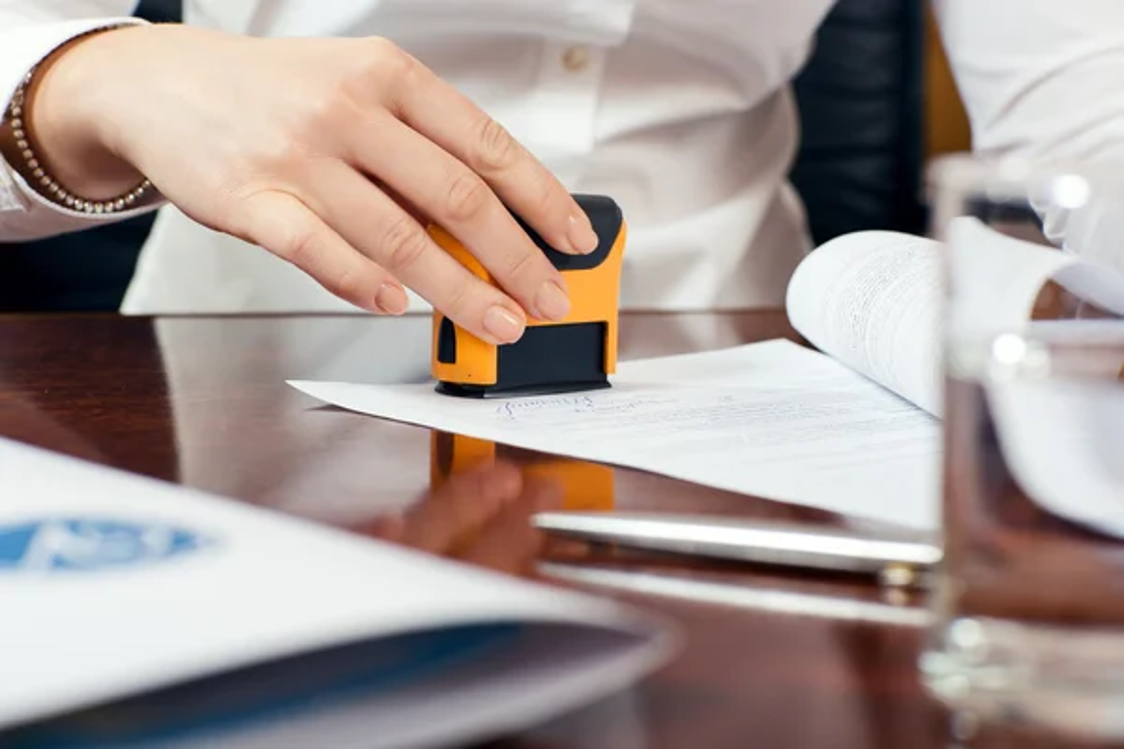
Can you estimate how wide the silver pen actually is? Roughly is fine. Answer: around 1 cm
The silver pen — depth? Roughly is fine. Answer: around 55 cm
